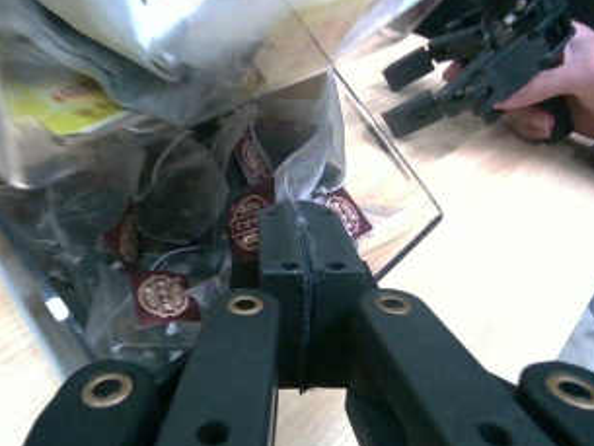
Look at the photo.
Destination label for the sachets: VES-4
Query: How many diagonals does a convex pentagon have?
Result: A convex pentagon has five diagonals.
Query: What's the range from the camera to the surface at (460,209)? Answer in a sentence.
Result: Along the camera's viewing axis, the surface at (460,209) is 29.3 cm out.
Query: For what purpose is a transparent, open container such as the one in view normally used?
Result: It is normally used to hold and store items while keeping them visible.
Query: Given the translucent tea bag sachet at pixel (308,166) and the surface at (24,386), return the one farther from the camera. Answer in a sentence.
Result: Seen from the camera, of the translucent tea bag sachet at pixel (308,166) and the surface at (24,386) the further one is the surface at (24,386).
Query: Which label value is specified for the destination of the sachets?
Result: The specified destination label is VES-4.
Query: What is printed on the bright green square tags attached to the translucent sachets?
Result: The tags are dark red, not green; they bear a pale round emblem.
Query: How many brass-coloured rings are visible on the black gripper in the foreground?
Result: Four rings.
